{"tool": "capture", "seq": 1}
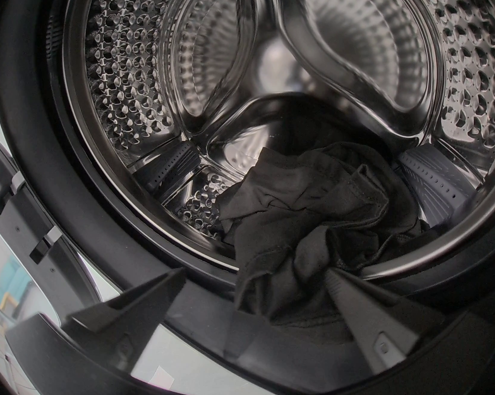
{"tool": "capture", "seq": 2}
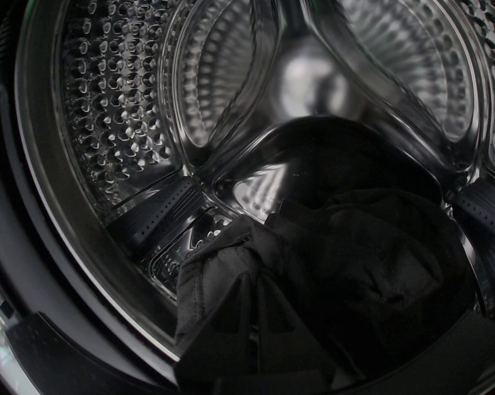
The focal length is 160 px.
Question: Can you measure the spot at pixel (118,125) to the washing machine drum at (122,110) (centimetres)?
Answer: 2.4 centimeters.

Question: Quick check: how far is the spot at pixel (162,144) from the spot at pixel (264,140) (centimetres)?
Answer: 19.5 centimeters.

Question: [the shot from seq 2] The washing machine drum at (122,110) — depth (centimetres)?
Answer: 17.9 centimeters.

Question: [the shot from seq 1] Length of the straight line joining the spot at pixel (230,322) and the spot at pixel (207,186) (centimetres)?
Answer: 28.0 centimeters.

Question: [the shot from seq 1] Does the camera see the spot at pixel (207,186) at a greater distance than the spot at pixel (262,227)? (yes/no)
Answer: Yes.

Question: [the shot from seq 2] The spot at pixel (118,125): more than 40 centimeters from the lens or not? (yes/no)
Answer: No.

